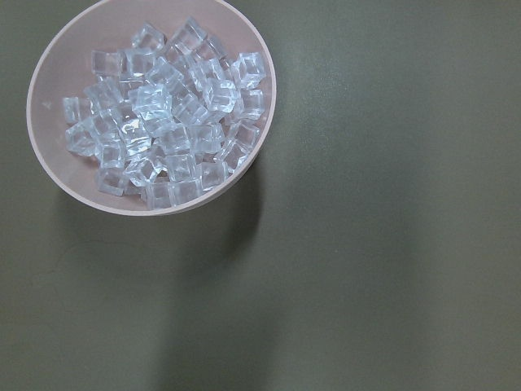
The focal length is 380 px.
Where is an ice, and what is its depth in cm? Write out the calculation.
Pixel: (248, 72)
Endpoints: (247, 53), (249, 88)
Apparent size = sqrt((249 - 247)**2 + (88 - 53)**2) = 35 px
Actual size ~ 2.8 cm
Depth = focal length * actual size / apparent size = 380 * 2.8 / 35 = 30.4 cm
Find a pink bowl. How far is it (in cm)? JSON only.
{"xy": [106, 26], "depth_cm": 33.7}
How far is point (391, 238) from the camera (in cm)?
35.8
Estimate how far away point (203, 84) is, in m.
0.34
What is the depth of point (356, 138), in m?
0.38
